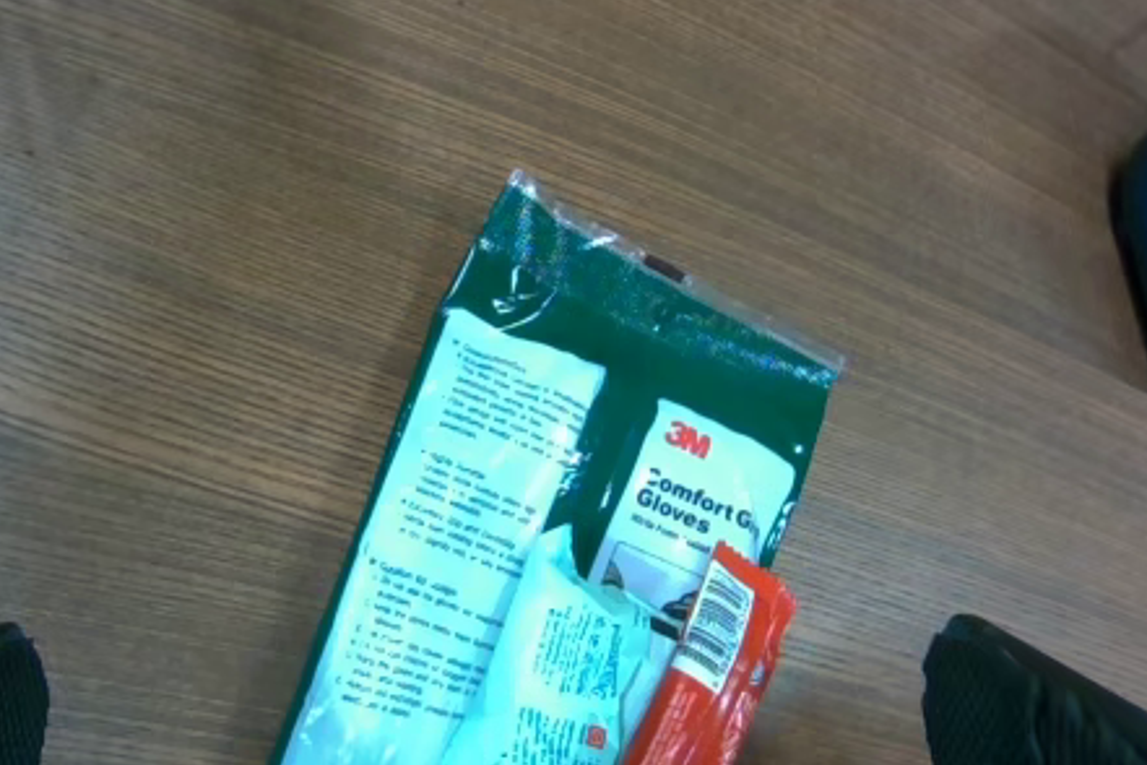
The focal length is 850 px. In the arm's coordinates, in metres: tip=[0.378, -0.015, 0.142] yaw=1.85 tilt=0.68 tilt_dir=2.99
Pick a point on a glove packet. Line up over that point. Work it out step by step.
Glove packet: at (511, 526)
Spot straight below the gripper: (310, 568)
Gap right in the picture ≈ 0.055 m
Gap up in the picture ≈ 0.012 m
Picture right, in the arm's axes = (cos(yaw), sin(yaw)) = (cos(1.85), sin(1.85)) = (-0.276, 0.961)
Picture up, in the arm's axes = (-sin(yaw), cos(yaw)) = (-0.961, -0.276)
Move = gap right * picture right + gap up * picture up = 0.055 * (-0.276, 0.961) + 0.012 * (-0.961, -0.276) = (-0.027, 0.050) m
Target = tip + move = (0.378, -0.015) + (-0.027, 0.050) = (0.351, 0.035) m
Distance to move = sqrt((-0.027)^2 + 0.050^2) = 0.057 m
Lined up before the move (within 0.02 m)? 0.057 >= 0.02, so no
